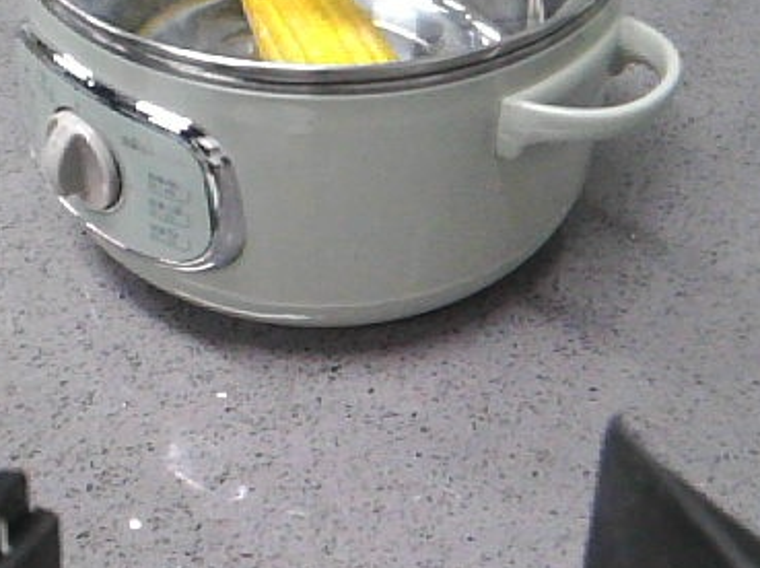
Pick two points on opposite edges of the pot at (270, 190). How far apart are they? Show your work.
Physical size ≈ 23.7 cm
Edge pixels: (21, 56), (676, 56)
Size in the image = 676 - 21 = 655 px
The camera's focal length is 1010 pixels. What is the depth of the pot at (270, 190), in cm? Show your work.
Distance = focal length · physical size / size in the image = 1010 · 23.7 / 655 = 36.5 cm
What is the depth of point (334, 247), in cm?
36.5
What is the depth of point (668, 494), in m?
0.10
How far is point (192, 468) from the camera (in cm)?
38.1
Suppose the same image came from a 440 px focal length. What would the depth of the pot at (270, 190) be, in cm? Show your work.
Distance = focal length · physical size / size in the image = 440 · 23.7 / 655 = 15.9 cm
